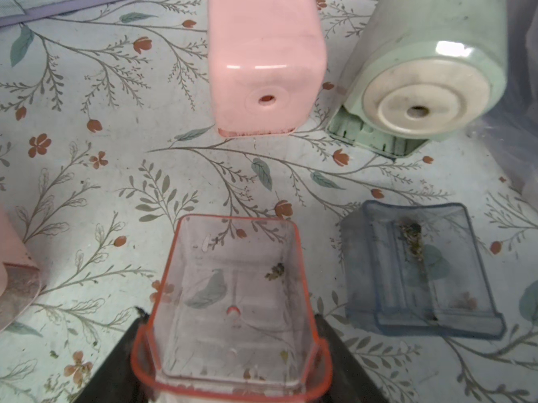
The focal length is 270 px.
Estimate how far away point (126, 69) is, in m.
0.212
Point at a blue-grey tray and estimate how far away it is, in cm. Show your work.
Position in the image: (418, 267)
Opposite edges: (422, 335), (425, 205)
Size in pixels = sqrt((425 - 422)^2 + (335 - 205)^2) = 130 px
Real size ≈ 7.2 cm
Depth = focal length * real size / size in pixels = 270 * 7.2 / 130 = 15.0 cm
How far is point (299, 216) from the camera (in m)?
0.174
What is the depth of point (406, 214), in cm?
17.2
